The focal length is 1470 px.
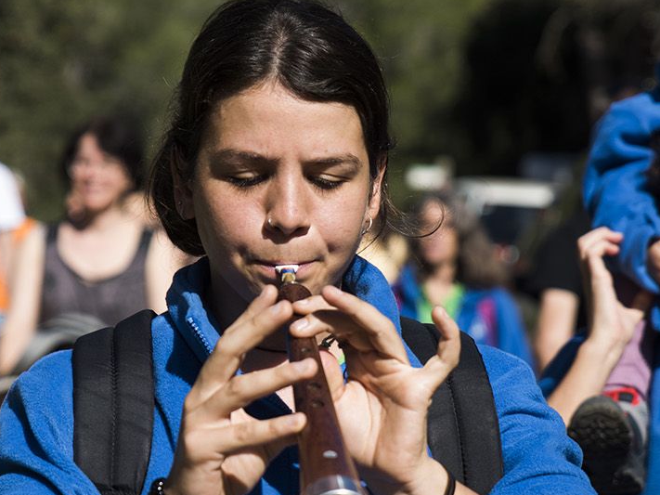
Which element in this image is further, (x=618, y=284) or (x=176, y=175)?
(x=618, y=284)

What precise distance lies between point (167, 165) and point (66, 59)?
2483 centimetres

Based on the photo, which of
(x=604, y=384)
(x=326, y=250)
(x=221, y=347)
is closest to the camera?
(x=221, y=347)

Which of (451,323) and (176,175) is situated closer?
(451,323)

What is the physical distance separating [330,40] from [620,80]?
4335mm

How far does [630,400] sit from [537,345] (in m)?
1.94

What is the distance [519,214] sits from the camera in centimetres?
1856

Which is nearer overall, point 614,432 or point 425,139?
point 614,432

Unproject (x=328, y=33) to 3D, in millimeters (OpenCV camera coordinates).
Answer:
(-3, -278, 1942)

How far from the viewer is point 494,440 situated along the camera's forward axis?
6.26 feet

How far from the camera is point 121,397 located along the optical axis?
1.87 m

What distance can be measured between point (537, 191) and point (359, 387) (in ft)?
63.5

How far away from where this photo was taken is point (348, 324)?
169 cm

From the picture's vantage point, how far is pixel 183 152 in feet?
6.69

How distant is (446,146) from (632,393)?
34.9 metres

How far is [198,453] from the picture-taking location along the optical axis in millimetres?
1550

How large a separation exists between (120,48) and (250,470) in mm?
36368

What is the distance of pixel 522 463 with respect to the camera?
1.93 meters

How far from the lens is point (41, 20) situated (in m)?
23.5

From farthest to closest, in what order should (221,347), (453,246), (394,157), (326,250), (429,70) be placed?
(429,70)
(453,246)
(394,157)
(326,250)
(221,347)

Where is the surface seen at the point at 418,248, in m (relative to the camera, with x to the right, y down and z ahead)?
(0.42, 0.01, 7.02)

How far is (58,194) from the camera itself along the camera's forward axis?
87.7ft

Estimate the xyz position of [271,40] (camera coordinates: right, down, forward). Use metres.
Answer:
(-0.08, -0.27, 1.91)
